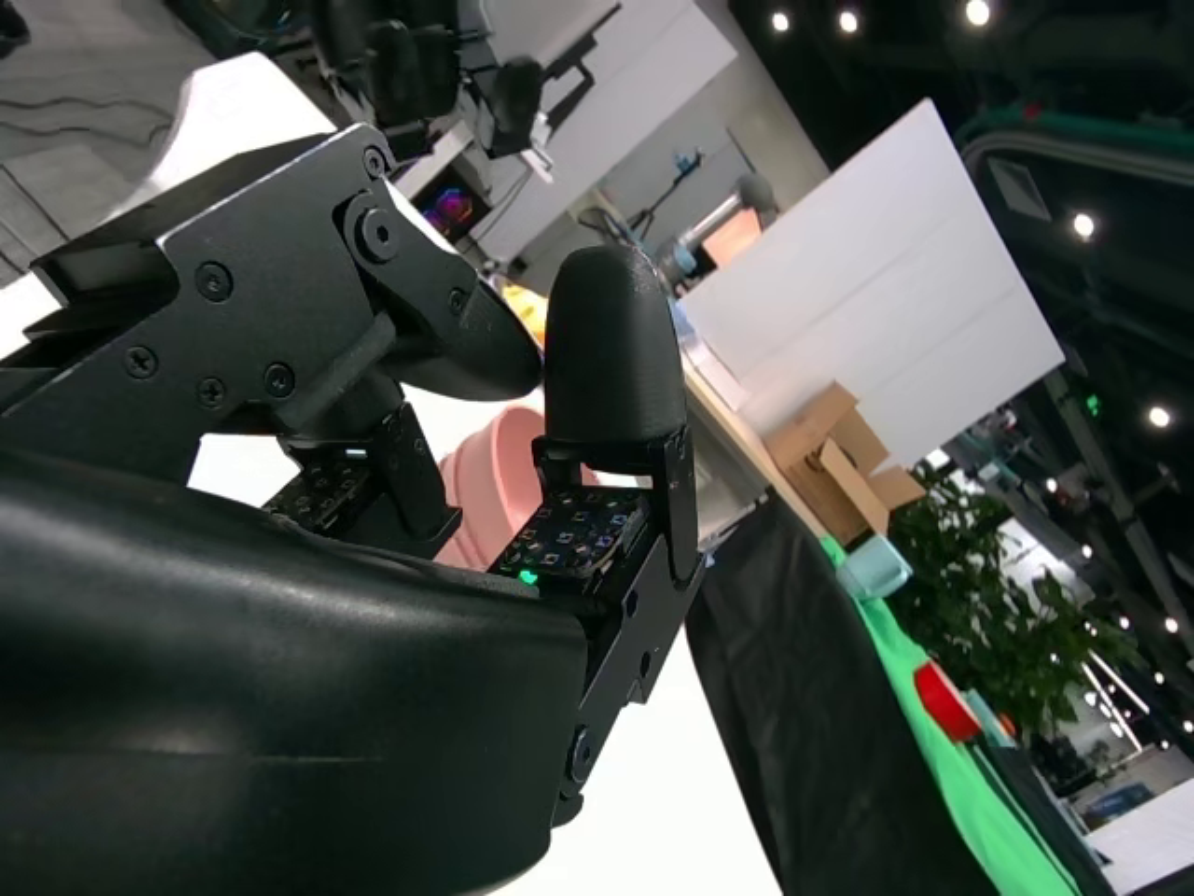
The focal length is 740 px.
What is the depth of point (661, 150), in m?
3.70
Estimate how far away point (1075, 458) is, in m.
4.72
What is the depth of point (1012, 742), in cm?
132.4
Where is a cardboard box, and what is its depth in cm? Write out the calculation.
Location: (827, 448)
Edges: (800, 412), (887, 522)
Apparent size = sqrt((887 - 800)^2 + (522 - 412)^2) = 140 px
Actual size: about 39.7 cm
Distance from the camera = focal length * actual size / apparent size = 740 * 39.7 / 140 = 209.8 cm
